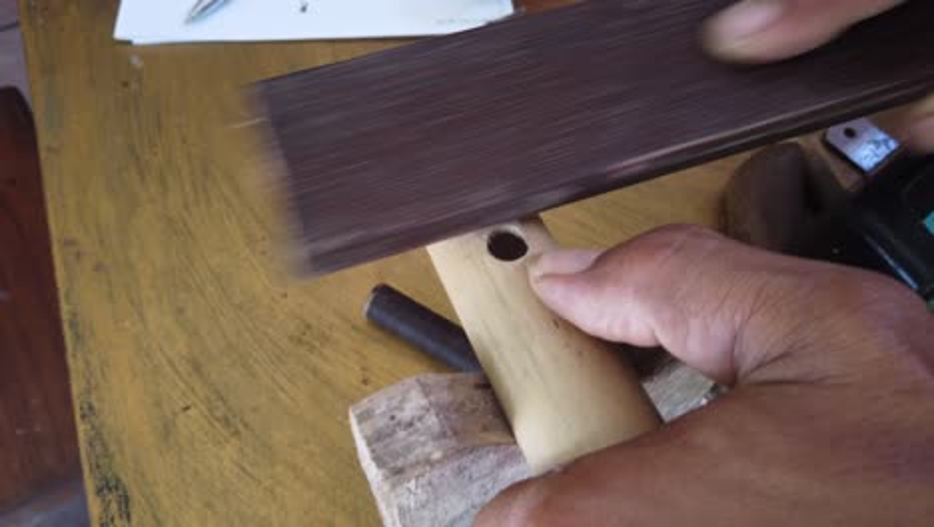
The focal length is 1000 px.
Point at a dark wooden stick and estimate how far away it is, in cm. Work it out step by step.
Pixel: (422, 328)
Edges: (370, 296), (479, 366)
Size in the image = sqrt((479 - 370)^2 + (366 - 296)^2) = 130 px
Actual size ≈ 4.2 cm
Distance = focal length * actual size / size in the image = 1000 * 4.2 / 130 = 32.3 cm
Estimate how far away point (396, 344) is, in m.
0.330
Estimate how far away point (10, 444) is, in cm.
36.9
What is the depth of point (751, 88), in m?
0.253
